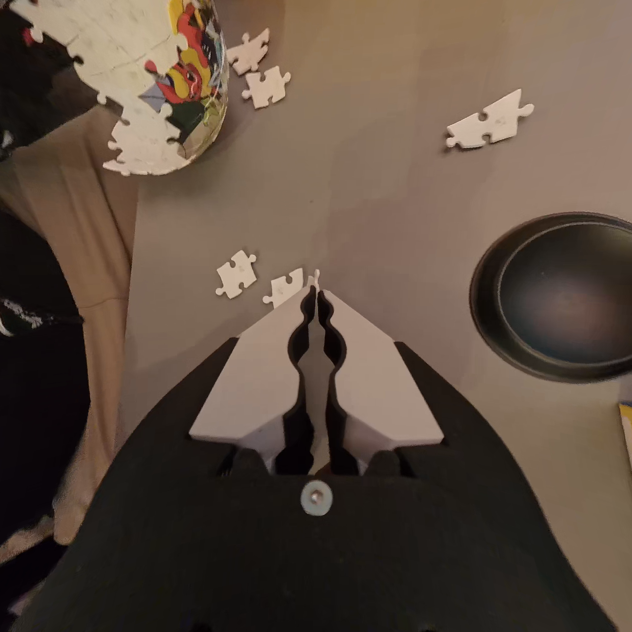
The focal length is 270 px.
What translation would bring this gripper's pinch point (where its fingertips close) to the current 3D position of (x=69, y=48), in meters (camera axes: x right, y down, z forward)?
(-0.169, -0.167, 0.028)

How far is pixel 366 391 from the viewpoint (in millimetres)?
76

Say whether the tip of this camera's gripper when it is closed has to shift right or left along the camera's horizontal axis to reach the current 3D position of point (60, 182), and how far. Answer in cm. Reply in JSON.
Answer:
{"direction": "left", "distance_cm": 27.0}

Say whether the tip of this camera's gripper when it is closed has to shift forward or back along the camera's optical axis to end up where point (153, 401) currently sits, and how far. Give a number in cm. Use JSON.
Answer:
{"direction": "forward", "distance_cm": 7.1}

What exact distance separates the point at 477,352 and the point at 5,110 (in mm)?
1958

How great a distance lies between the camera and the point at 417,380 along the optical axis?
0.08 m

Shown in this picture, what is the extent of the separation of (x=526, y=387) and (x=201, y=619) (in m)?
0.17

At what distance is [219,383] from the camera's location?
0.08 metres

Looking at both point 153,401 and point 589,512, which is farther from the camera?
point 153,401

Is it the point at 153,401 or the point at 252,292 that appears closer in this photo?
the point at 252,292

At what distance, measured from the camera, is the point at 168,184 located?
9.10 inches

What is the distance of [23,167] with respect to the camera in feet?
0.95

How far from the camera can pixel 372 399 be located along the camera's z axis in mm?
73

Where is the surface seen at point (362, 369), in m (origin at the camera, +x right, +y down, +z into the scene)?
(0.014, 0.017, 0.083)

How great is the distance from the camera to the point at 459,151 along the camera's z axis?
164mm

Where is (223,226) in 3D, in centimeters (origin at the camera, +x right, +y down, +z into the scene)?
(-7.4, -7.1, 21.2)

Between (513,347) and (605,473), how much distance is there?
0.07 meters

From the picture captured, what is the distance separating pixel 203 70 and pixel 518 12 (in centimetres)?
18.8

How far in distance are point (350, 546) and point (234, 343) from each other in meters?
0.07

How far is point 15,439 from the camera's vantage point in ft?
0.72

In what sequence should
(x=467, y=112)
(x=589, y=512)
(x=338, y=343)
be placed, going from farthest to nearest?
(x=467, y=112)
(x=589, y=512)
(x=338, y=343)

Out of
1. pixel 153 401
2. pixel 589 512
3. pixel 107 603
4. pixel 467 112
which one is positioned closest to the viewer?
pixel 107 603

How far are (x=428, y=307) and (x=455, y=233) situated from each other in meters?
0.05

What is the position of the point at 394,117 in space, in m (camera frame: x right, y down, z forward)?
(0.052, -0.133, 0.177)

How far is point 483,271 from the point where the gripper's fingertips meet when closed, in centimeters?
9.6

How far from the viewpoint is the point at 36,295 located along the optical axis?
24.2 centimetres
